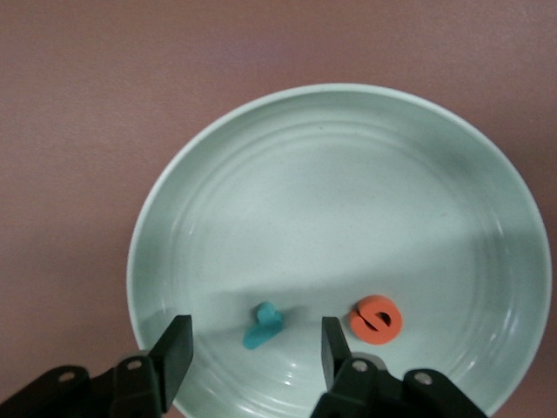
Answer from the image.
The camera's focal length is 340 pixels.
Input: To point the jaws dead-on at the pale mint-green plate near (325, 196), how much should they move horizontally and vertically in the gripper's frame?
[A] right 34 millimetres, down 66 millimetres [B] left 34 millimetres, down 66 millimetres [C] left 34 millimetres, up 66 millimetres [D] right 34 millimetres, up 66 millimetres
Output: [D] right 34 millimetres, up 66 millimetres
